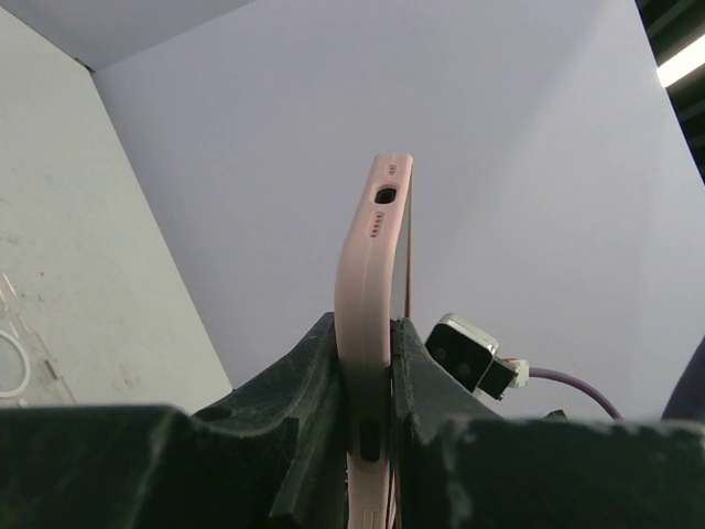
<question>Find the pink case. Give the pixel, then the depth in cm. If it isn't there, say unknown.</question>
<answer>[370, 265], 10 cm</answer>
